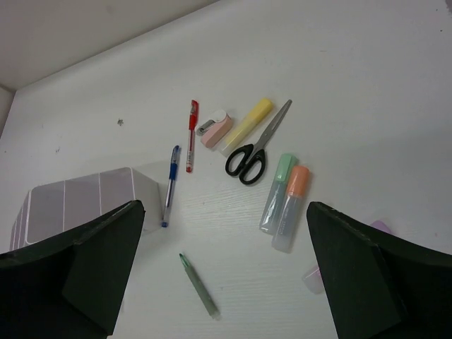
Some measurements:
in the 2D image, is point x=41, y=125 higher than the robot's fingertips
yes
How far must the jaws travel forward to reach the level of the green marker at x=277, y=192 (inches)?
6 inches
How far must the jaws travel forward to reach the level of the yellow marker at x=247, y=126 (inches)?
11 inches
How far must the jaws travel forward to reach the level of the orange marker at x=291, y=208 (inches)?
5 inches
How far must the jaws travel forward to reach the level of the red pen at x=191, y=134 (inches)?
12 inches
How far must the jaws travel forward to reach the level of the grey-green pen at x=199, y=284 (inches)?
2 inches
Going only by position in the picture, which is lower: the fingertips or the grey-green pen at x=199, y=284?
the grey-green pen at x=199, y=284
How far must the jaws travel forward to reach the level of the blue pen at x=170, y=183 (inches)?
9 inches
